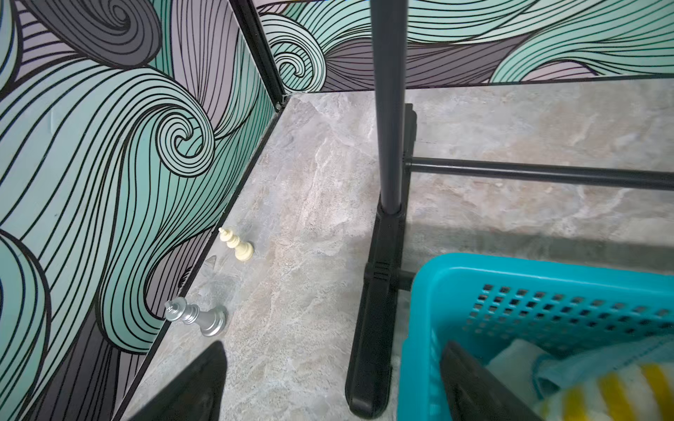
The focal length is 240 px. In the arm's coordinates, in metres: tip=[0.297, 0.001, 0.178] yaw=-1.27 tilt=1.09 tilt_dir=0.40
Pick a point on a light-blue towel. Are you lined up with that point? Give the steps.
Light-blue towel: at (583, 359)
Spot straight below the gripper: (364, 371)
Error right in the image ~ 0.156 m
Error up in the image ~ 0.003 m
Image right, in the arm's axes = (cos(yaw), sin(yaw)) = (cos(-1.27), sin(-1.27)) = (0.296, -0.955)
Image up, in the arm's axes = (-sin(yaw), cos(yaw)) = (0.955, 0.296)
Move = error right * image right + error up * image up = 0.156 * (0.296, -0.955) + 0.003 * (0.955, 0.296) = (0.049, -0.148) m
Target = tip + move = (0.297, 0.001) + (0.049, -0.148) = (0.346, -0.147) m
Length of the move = sqrt(0.049**2 + (-0.148)**2) = 0.156 m
Lined up (within 0.02 m)? 0.156 >= 0.02, so no
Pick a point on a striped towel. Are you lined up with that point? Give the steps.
Striped towel: at (602, 394)
Spot straight below the gripper: (364, 371)
Error right in the image ~ 0.123 m
Error up in the image ~ -0.015 m
Image right, in the arm's axes = (cos(yaw), sin(yaw)) = (cos(-1.27), sin(-1.27)) = (0.296, -0.955)
Image up, in the arm's axes = (-sin(yaw), cos(yaw)) = (0.955, 0.296)
Move = error right * image right + error up * image up = 0.123 * (0.296, -0.955) + (-0.015) * (0.955, 0.296) = (0.022, -0.122) m
Target = tip + move = (0.297, 0.001) + (0.022, -0.122) = (0.319, -0.121) m
Length of the move = sqrt(0.022**2 + (-0.122)**2) = 0.124 m
Lined up (within 0.02 m)? 0.124 >= 0.02, so no
